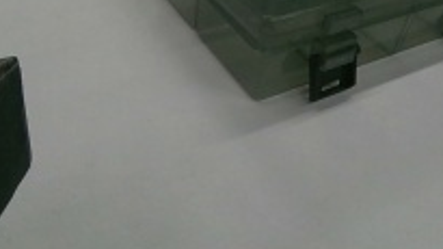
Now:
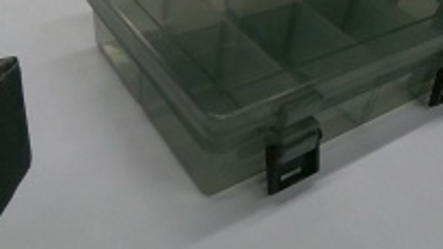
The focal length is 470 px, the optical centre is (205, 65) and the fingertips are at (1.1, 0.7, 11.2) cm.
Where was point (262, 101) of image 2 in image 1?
[309, 9]
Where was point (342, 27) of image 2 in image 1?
out of view
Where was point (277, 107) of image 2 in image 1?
[322, 16]
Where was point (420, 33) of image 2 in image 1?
out of view
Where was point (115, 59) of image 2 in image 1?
out of view
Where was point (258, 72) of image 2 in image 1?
out of view
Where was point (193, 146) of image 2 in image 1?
[246, 49]
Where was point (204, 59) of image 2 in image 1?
out of view
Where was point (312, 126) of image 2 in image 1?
[351, 40]
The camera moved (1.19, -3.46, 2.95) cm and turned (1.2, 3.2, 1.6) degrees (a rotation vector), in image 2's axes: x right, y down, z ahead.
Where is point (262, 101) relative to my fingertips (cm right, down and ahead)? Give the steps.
In image 1: (309, 9)
Lens distortion: small
With the camera's turn undone = (309, 9) rotated by (-1.2, -3.2, -1.6) degrees = (280, 17)
Shift in y = 17 - 101 = -84 px
Pixels from centre = 17 - 65 = -48 px
Depth = (focal length * move down - pixels from centre * move ahead) / shift = (470 * (-3.46) - (-48) * 2.95) / (-84) = (-1626.2 - (-141.6)) / (-84) = -1484.6 / (-84) = 17.7 cm
Right of the camera = (x - centre x) * depth / focal length = (262 - 205) * 17.7 / 470 = 2.1 cm
Down from the camera = (y - centre y) * depth / focal length = (101 - 65) * 17.7 / 470 = 1.4 cm
From the fingertips = (right, down, depth) - fingertips = (2.1, 1.4, 17.7) - (1.1, 0.7, 11.2) = (1.0, 0.7, 6.5) cm
Between the fingers? no
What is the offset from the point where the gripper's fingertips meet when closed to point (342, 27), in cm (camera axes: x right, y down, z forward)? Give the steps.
In image 1: out of view, so can't triangulate
Depth: about 24.6 cm
Right of the camera = (x - centre x) * depth / focal length = (342 - 205) * 24.6 / 470 = 7.2 cm
Down from the camera = (y - centre y) * depth / focal length = (27 - 65) * 24.6 / 470 = -2.0 cm
From the fingertips = (right, down, depth) - fingertips = (7.2, -2.0, 24.6) - (1.1, 0.7, 11.2) = (6.1, -2.7, 13.4) cm
Between the fingers? no
